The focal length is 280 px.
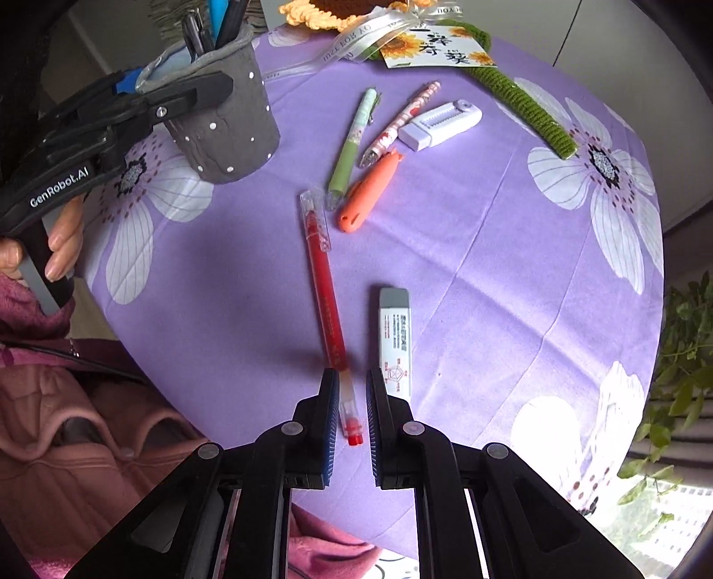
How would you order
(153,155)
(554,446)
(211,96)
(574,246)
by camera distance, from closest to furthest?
(211,96)
(554,446)
(574,246)
(153,155)

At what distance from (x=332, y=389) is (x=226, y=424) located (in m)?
0.083

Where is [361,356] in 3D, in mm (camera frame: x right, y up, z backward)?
(4, -27, -142)

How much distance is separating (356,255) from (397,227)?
0.100ft

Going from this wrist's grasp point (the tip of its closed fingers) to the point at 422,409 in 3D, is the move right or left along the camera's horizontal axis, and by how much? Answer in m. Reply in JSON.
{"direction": "right", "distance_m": 0.035}

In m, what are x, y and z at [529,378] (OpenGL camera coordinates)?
(0.102, -0.043, -0.133)

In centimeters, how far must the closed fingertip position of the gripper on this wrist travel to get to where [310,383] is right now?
2.7

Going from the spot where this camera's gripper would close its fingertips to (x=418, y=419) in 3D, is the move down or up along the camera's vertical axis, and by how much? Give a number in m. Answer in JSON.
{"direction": "down", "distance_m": 0.023}

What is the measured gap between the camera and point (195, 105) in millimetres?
91

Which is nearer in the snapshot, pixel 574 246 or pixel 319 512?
pixel 319 512

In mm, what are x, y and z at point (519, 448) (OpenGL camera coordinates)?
(97, -84, -124)

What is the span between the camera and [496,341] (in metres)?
0.139

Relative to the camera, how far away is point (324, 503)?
0.406 ft

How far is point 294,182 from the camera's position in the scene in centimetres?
16.7

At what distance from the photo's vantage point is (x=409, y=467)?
67 millimetres

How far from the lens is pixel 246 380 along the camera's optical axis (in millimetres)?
142

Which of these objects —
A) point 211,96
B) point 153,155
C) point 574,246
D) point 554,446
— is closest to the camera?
point 211,96

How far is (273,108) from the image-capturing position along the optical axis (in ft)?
0.619

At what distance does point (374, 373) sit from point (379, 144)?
145 millimetres

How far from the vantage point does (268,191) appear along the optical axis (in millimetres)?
167

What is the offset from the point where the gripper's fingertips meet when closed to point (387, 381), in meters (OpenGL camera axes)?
(0.015, -0.001, -0.002)

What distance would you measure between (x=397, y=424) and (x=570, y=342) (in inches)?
5.36

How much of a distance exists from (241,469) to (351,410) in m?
0.079

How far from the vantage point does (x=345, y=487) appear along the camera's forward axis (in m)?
0.126

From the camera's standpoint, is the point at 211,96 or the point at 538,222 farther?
the point at 538,222

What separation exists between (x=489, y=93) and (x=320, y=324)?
27.0 centimetres

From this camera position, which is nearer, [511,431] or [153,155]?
[511,431]
